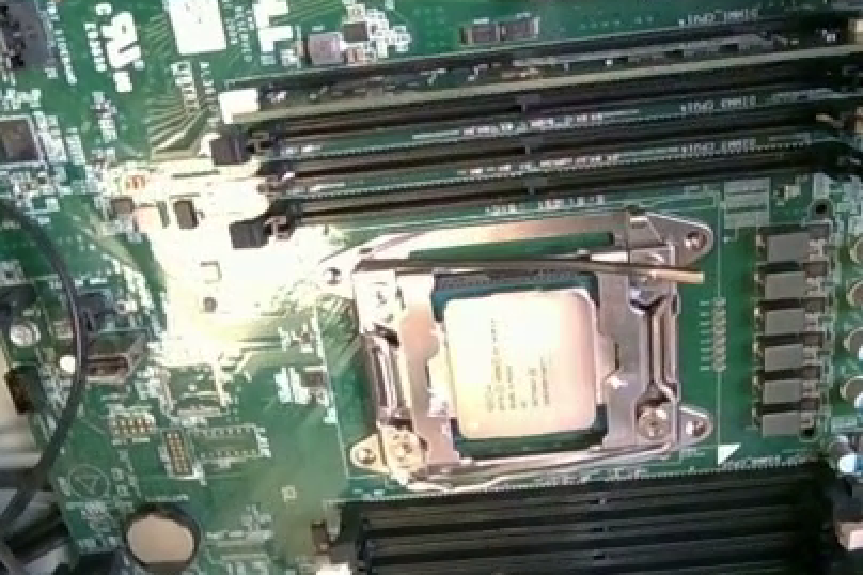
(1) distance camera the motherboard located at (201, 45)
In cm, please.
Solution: 20.2 centimeters.
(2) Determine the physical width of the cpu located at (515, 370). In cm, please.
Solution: 3.9 centimeters.
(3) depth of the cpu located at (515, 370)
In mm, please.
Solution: 226 millimeters.
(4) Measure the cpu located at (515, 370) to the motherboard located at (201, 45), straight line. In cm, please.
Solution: 11.4 centimeters.
